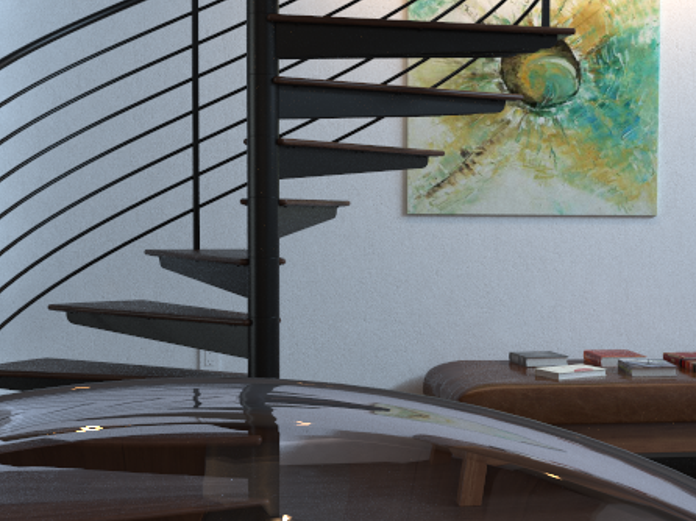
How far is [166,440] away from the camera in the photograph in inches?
21.9

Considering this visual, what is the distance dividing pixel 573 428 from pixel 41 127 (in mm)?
2454

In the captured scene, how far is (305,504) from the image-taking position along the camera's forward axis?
56cm

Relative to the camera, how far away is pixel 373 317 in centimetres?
586

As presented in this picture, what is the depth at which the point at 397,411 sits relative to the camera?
1.86ft

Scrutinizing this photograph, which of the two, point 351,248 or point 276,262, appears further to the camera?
point 351,248

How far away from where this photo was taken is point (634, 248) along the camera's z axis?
5.93m

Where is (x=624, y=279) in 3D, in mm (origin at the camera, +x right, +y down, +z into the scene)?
(1202, 84, 5934)

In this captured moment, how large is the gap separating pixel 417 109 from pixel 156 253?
3.71 feet

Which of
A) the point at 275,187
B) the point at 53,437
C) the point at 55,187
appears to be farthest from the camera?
the point at 55,187

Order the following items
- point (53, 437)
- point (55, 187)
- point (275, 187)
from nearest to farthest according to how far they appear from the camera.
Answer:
1. point (53, 437)
2. point (275, 187)
3. point (55, 187)

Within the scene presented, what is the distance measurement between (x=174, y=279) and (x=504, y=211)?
1411 millimetres

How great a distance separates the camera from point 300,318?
19.2ft

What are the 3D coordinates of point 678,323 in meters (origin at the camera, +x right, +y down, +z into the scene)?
(1.44, 0.28, 5.96)

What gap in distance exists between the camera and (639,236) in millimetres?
5932

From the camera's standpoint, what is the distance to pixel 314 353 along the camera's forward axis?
585cm

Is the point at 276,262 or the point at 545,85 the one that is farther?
the point at 545,85

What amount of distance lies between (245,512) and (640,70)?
5570mm

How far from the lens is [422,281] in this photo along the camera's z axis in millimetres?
5870

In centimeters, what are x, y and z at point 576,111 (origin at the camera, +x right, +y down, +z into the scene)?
(98, -64, 588)

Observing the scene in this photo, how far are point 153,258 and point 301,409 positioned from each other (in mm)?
5281

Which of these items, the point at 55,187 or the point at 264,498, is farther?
the point at 55,187

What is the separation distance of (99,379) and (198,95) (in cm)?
127
